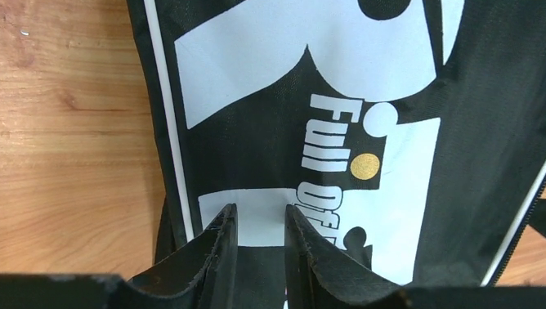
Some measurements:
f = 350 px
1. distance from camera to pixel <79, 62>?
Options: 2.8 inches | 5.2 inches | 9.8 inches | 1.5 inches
5.2 inches
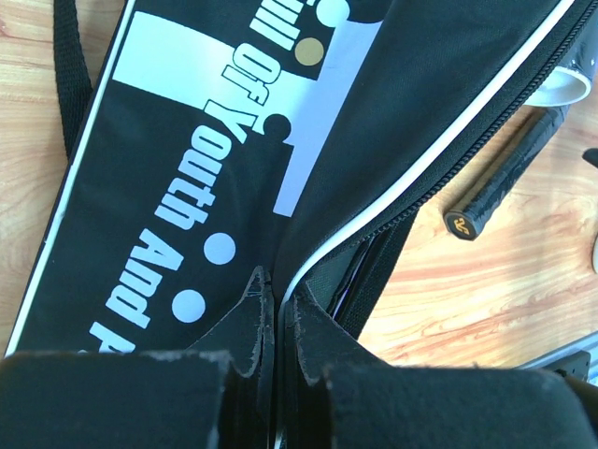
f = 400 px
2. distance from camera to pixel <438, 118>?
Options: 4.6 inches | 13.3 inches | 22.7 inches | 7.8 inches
4.6 inches
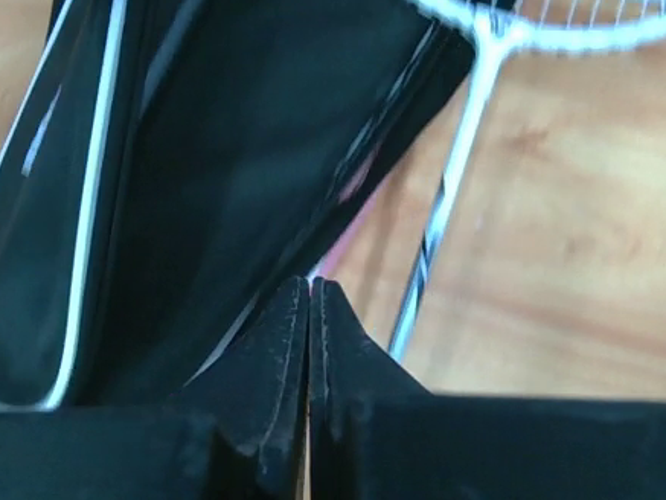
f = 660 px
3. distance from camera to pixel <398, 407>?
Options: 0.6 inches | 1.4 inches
1.4 inches
